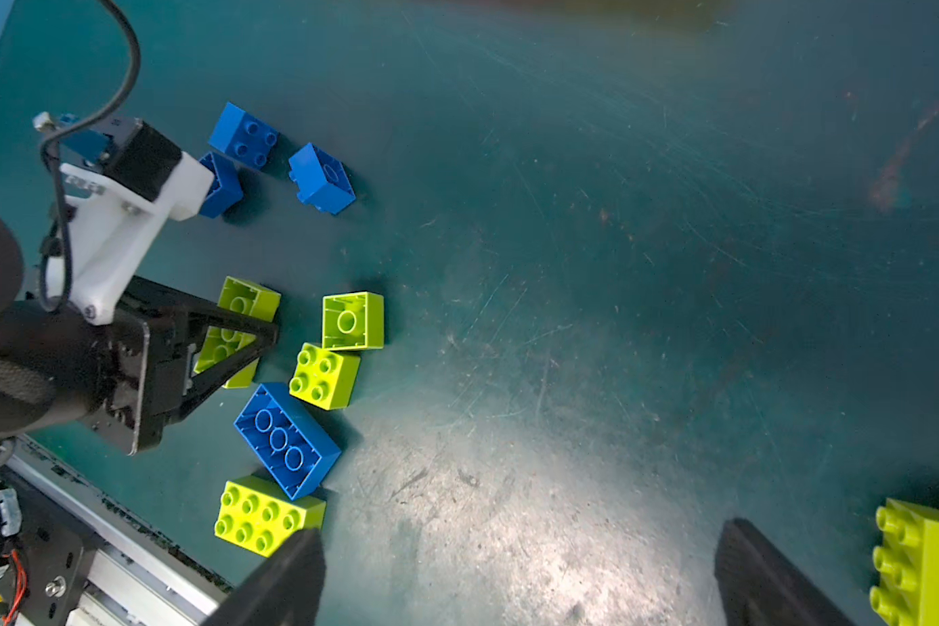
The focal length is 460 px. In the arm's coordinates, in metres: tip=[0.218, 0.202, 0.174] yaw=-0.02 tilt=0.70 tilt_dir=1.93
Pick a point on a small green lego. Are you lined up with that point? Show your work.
Small green lego: at (321, 382)
Going straight down, the gripper lands at: (585, 446)
Gap right in the picture: about -0.158 m
Gap up in the picture: about 0.032 m
Picture right, in the arm's axes = (cos(yaw), sin(yaw)) = (cos(-0.02), sin(-0.02)) = (1.000, -0.020)
Picture up, in the arm's axes = (-sin(yaw), cos(yaw)) = (0.020, 1.000)
Move = gap right * picture right + gap up * picture up = -0.158 * (1.000, -0.020) + 0.032 * (0.020, 1.000) = (-0.157, 0.035) m
New position = tip + move = (0.218, 0.202) + (-0.157, 0.035) = (0.061, 0.237) m
Length of the move = sqrt((-0.157)^2 + 0.035^2) = 0.161 m
Lined up (within 0.02 m)? 0.161 >= 0.02, so no
